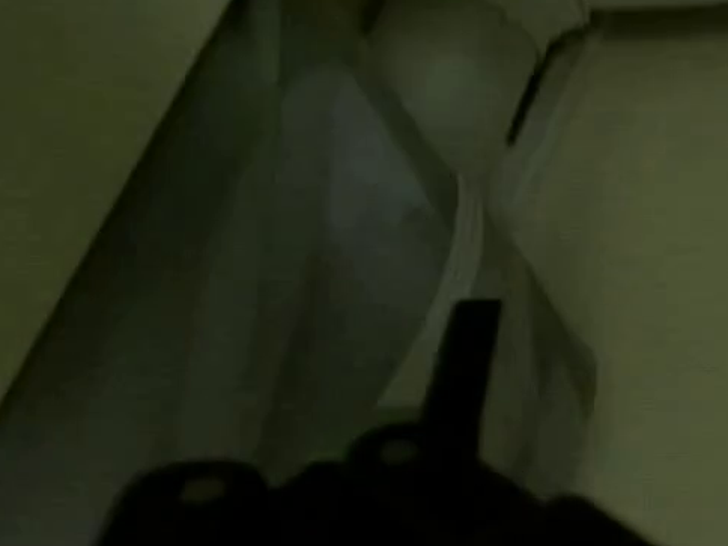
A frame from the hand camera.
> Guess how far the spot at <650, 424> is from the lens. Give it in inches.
31.8 inches.
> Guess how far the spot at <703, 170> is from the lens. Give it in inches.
35.3 inches.
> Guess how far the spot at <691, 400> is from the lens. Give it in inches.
31.6 inches.
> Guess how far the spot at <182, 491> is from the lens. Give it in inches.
4.6 inches.
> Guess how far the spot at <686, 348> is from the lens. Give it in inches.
32.4 inches.
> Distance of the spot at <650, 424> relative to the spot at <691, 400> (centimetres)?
My estimate is 3.5 centimetres.
